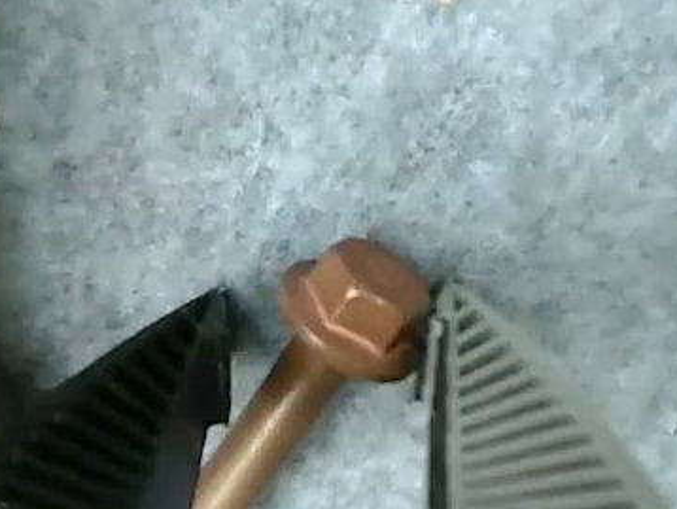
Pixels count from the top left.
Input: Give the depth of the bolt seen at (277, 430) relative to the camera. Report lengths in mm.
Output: It's 123 mm away.
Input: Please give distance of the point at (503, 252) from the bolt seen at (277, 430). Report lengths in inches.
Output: The distance is about 1.6 in.
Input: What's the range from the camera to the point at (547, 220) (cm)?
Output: Estimated at 11.8 cm.
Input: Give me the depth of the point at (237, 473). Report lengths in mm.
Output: It's roughly 127 mm from the lens.
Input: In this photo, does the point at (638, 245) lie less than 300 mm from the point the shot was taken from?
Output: yes
